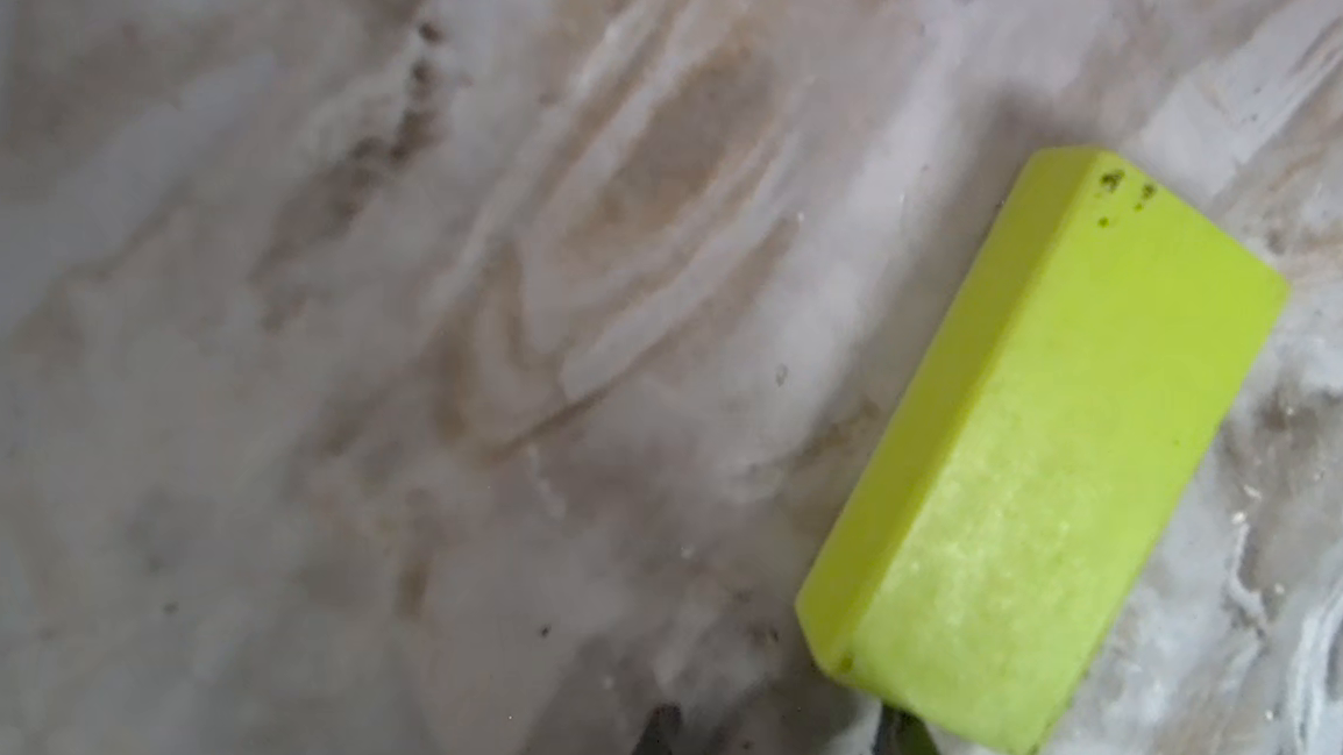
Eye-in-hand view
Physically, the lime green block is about 5.9 centimetres in length.
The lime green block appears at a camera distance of 8.4 centimetres.
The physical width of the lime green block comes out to 3.2 centimetres.
